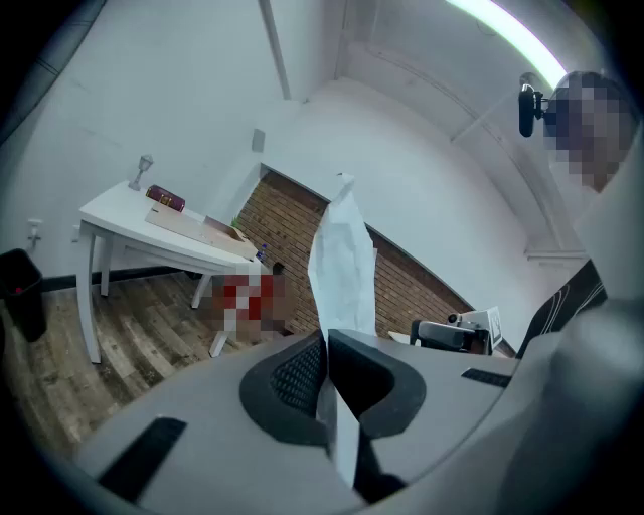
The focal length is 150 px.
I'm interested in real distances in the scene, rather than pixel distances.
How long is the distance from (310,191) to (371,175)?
0.593 meters

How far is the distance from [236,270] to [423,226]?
60.74 inches

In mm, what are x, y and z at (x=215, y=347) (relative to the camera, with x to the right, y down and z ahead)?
(-713, 610, 803)

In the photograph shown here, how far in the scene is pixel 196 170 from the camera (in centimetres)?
86.9

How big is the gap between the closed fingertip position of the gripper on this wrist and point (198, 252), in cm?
55.8

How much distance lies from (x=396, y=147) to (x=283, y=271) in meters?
1.699

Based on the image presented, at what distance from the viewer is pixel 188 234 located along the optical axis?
0.478 metres

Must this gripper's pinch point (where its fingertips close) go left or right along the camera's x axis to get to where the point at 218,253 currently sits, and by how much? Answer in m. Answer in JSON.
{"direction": "left", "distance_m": 0.434}

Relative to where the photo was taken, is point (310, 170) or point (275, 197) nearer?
point (310, 170)

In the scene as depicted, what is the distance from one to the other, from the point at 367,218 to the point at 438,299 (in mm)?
1240

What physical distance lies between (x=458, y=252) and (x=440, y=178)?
80.4 centimetres

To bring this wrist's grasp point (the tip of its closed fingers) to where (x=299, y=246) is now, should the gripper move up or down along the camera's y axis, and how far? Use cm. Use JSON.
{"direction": "up", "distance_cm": 14.8}

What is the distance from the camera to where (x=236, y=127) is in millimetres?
921

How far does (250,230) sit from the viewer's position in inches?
57.56

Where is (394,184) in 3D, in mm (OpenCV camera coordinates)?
(682, -681, 1272)

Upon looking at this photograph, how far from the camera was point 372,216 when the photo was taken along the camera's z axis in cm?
130.8

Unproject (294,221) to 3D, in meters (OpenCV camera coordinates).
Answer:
(-0.277, -0.344, 1.458)

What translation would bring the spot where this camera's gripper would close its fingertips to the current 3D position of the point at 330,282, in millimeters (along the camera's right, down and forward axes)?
(-2, -34, 4)

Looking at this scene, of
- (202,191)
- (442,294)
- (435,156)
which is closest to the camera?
(202,191)

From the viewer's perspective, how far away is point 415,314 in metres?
1.462

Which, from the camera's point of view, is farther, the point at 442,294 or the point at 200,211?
the point at 442,294

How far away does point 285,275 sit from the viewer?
1.469 metres

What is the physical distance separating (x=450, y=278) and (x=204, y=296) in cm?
246.6

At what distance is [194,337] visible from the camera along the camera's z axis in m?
0.810

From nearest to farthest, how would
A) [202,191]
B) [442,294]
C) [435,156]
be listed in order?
[202,191] → [435,156] → [442,294]

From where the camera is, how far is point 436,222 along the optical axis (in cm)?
127.9
